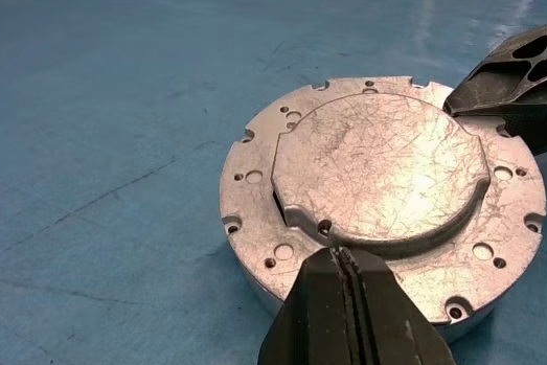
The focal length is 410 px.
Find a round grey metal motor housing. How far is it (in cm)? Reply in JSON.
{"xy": [354, 162], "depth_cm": 12.4}
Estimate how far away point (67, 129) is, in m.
0.206
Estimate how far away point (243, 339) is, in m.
0.125
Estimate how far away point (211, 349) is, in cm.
12.2
